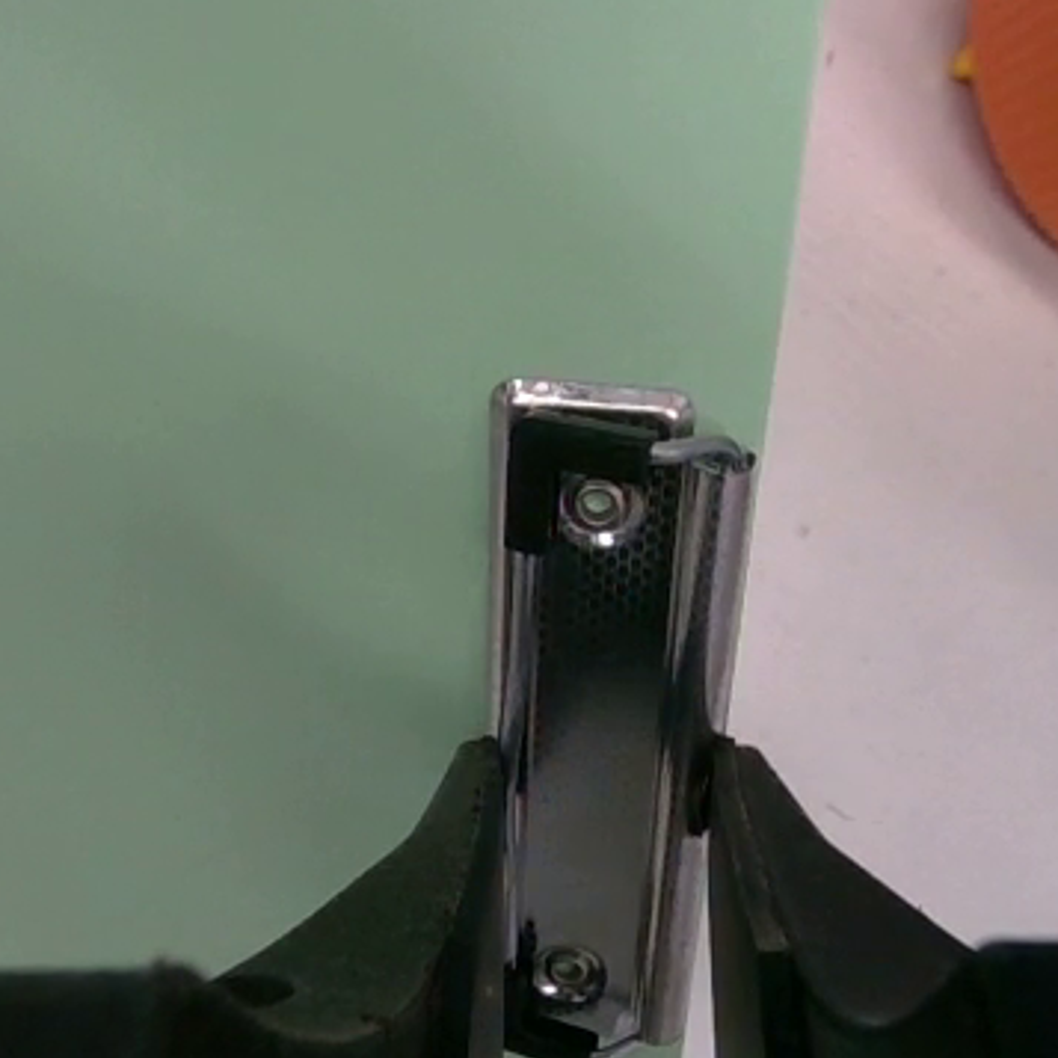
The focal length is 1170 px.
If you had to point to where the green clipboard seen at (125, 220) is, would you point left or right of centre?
left
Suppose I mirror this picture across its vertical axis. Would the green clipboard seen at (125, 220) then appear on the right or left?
right
